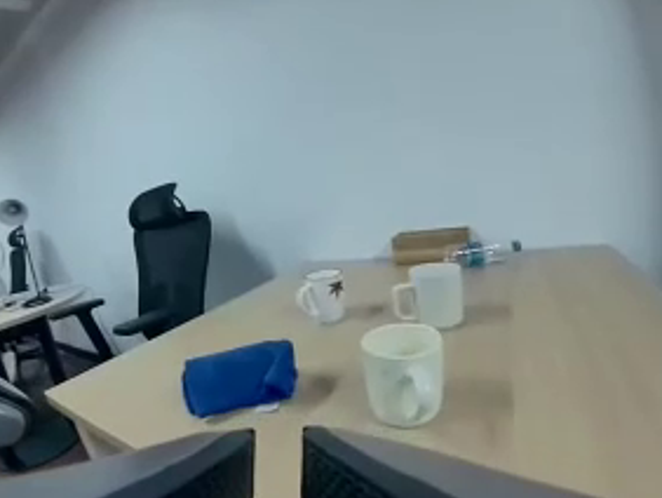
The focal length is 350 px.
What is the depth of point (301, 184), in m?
1.28
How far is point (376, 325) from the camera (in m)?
0.64
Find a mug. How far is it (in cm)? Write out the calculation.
Pixel: (400, 369)
Endpoints: (365, 375), (442, 375)
Span in the image = 442 - 365 = 77 px
Physical span ≈ 8.0 cm
Depth = focal length * physical span / span in the image = 350 * 8.0 / 77 = 36.4 cm
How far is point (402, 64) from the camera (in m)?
0.99
